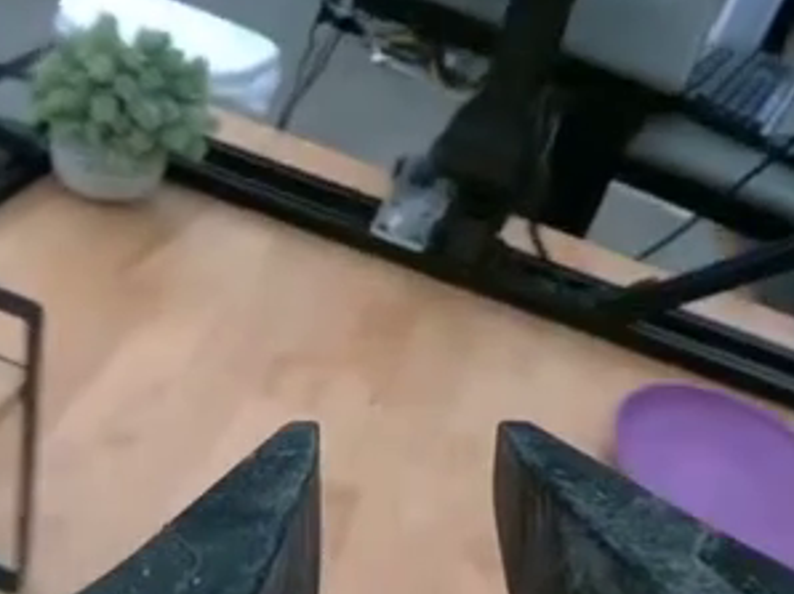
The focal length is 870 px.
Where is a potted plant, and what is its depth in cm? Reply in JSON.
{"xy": [121, 89], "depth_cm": 66.0}
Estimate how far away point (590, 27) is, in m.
1.055
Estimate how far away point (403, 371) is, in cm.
65.8
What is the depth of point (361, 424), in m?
0.595
